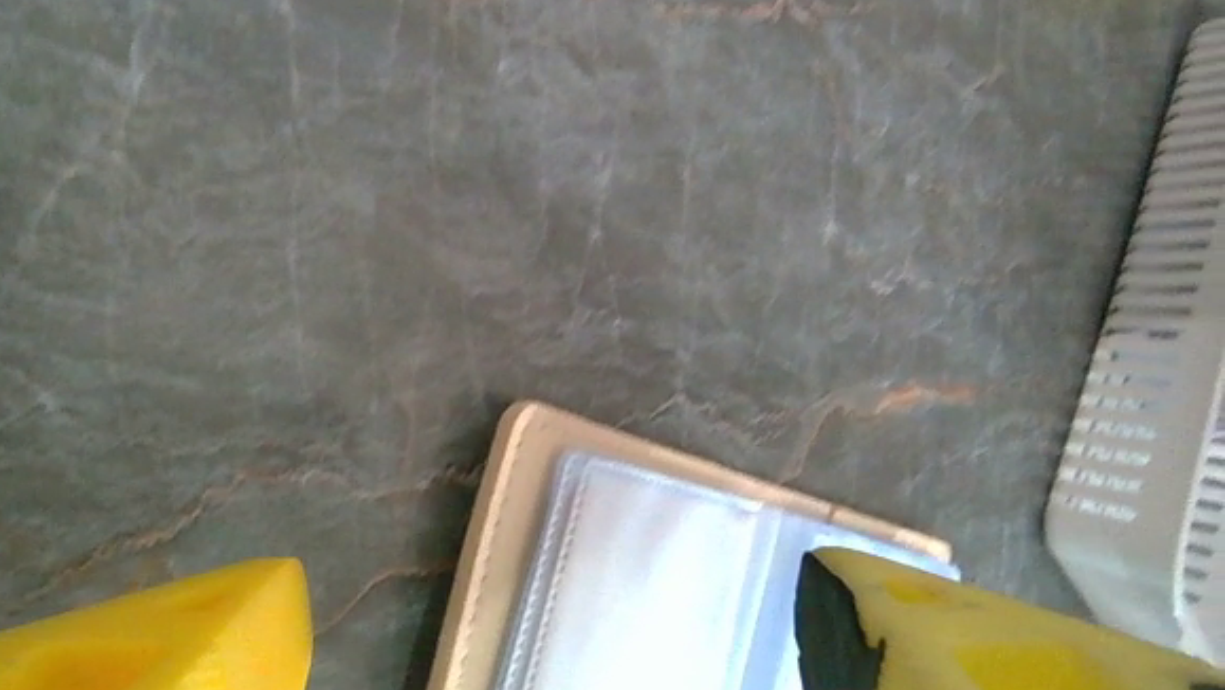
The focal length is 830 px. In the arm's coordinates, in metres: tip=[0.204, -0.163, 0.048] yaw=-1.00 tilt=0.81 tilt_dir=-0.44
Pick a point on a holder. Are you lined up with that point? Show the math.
Holder: pixel (506, 604)
Going straight down, the gripper lands at: (374, 513)
Error right in the picture ≈ 0.018 m
Error up in the picture ≈ -0.016 m
Picture right, in the arm's axes = (cos(yaw), sin(yaw)) = (cos(-1.00), sin(-1.00)) = (0.540, -0.841)
Picture up, in the arm's axes = (-sin(yaw), cos(yaw)) = (0.841, 0.540)
Move = error right * picture right + error up * picture up = 0.018 * (0.540, -0.841) + (-0.016) * (0.841, 0.540) = (-0.004, -0.024) m
Goal = tip + move = (0.204, -0.163) + (-0.004, -0.024) = (0.200, -0.187) m
Distance to move = sqrt((-0.004)^2 + (-0.024)^2) = 0.024 m
Lined up (within 0.02 m)? 0.024 >= 0.02, so no
